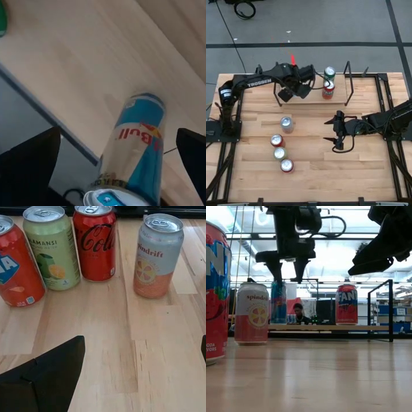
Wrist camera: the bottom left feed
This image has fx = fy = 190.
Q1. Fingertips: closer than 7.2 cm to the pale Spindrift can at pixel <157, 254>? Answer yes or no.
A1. no

